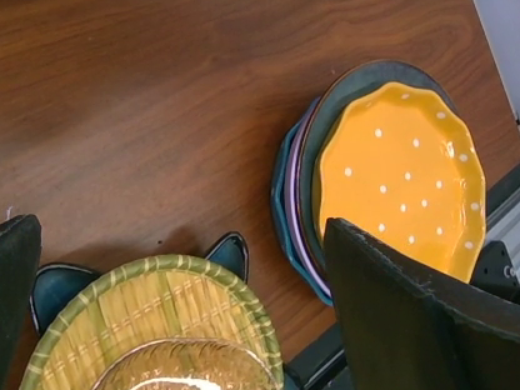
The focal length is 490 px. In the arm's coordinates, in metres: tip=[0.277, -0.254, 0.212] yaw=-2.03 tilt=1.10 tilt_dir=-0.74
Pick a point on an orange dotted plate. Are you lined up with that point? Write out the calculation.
Orange dotted plate: at (398, 165)
Where the gripper would land, going straight down: (49, 233)
Gap right in the picture ~ 0.276 m
Gap up in the picture ~ 0.058 m
Picture right, in the arm's axes = (cos(yaw), sin(yaw)) = (cos(-2.03), sin(-2.03)) = (-0.443, -0.896)
Picture up, in the arm's axes = (-sin(yaw), cos(yaw)) = (0.896, -0.443)
Move = gap right * picture right + gap up * picture up = 0.276 * (-0.443, -0.896) + 0.058 * (0.896, -0.443) = (-0.070, -0.273) m
New position = tip + move = (0.277, -0.254) + (-0.070, -0.273) = (0.207, -0.527) m
Length of the move = sqrt((-0.070)**2 + (-0.273)**2) = 0.282 m
Lined up (within 0.02 m)? 0.282 >= 0.02, so no
